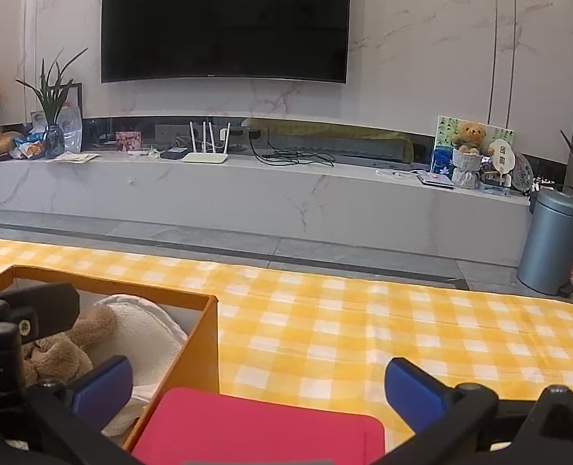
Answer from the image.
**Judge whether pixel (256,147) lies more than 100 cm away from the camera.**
Yes.

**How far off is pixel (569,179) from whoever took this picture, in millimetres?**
1666 mm.

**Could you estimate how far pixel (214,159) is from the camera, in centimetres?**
174.4 cm.

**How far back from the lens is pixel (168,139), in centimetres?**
190.2 cm.

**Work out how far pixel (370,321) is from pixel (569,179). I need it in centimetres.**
181.8 cm.

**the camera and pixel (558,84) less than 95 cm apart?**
No.

